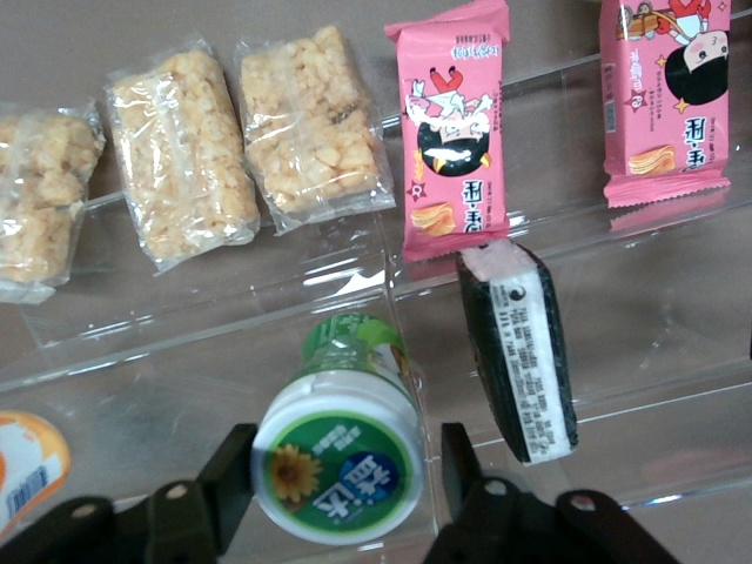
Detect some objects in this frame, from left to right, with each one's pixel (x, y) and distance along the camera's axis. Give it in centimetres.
1. puffed rice snack: [48, 159], 24.9 cm
2. clear plastic tray: [142, 374], 31.6 cm
3. puffed rice snack: [189, 192], 24.3 cm
4. puffed rice snack: [314, 149], 23.1 cm
5. white green plastic bottle: [337, 457], 13.7 cm
6. pink snack packet: [450, 74], 20.6 cm
7. black wrapped rice roll: [515, 328], 15.5 cm
8. pink snack packet: [665, 62], 20.4 cm

